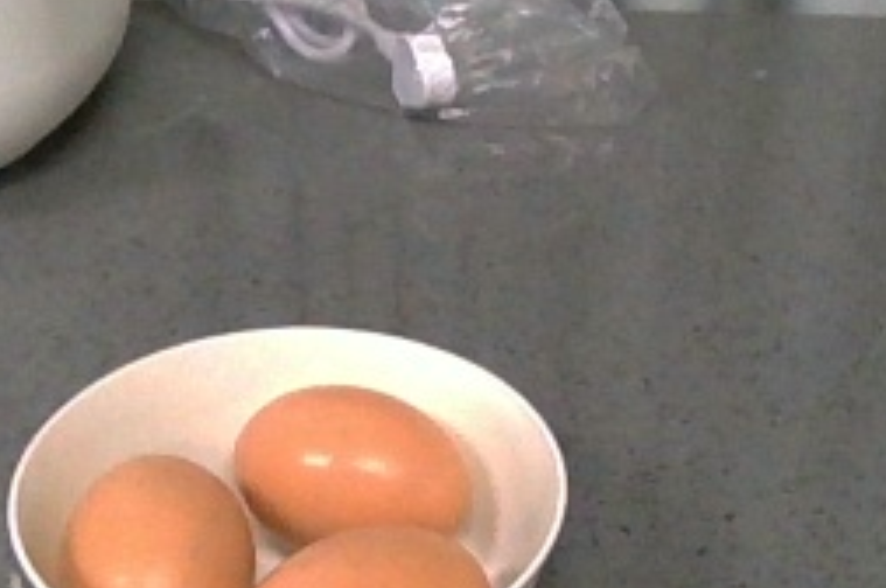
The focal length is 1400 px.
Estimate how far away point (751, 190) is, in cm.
53.6
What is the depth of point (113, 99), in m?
0.606
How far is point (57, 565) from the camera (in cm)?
29.7
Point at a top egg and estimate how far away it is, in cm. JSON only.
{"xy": [337, 456], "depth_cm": 32.2}
